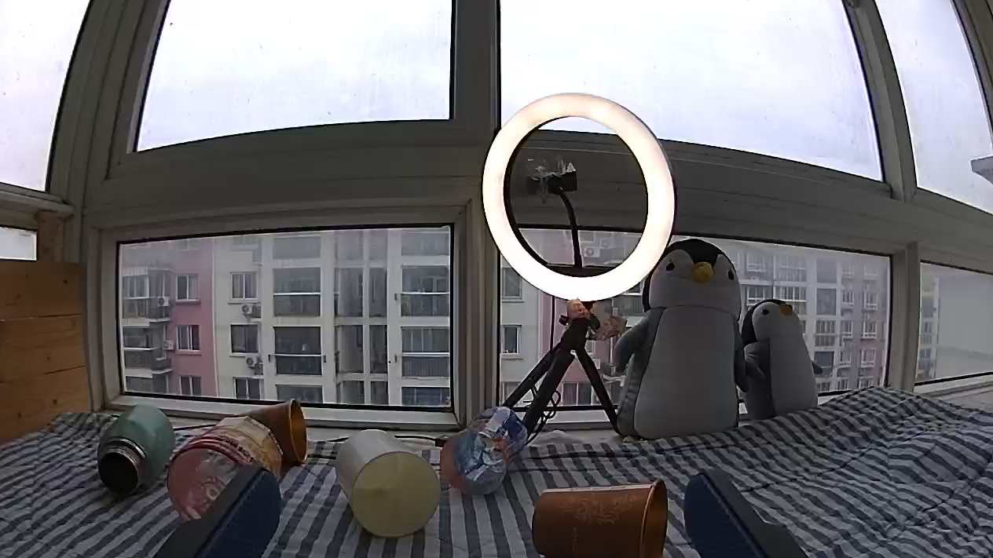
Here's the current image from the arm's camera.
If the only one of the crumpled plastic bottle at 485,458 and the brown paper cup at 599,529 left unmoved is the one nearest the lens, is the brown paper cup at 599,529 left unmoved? yes
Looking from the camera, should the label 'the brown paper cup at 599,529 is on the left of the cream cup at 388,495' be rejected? yes
